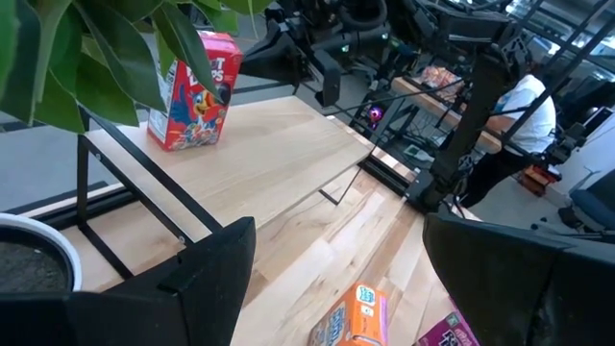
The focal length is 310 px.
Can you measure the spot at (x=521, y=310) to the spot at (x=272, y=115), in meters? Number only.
0.486
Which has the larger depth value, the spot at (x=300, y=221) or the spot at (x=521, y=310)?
spot at (x=300, y=221)
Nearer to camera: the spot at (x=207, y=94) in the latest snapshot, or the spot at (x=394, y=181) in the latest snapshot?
spot at (x=207, y=94) in the latest snapshot
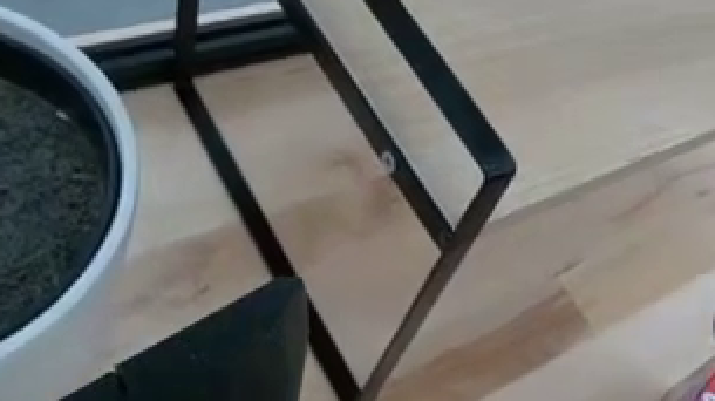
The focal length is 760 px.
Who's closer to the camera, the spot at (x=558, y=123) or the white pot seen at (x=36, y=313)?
white pot seen at (x=36, y=313)
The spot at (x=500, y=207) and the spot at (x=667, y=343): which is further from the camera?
spot at (x=667, y=343)
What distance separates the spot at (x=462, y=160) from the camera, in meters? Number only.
0.241
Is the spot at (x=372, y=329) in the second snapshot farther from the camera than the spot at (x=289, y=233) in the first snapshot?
No.
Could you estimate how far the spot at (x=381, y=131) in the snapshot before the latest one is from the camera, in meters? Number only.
2.272
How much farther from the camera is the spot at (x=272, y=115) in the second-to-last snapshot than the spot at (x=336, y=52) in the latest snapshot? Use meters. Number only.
0.262
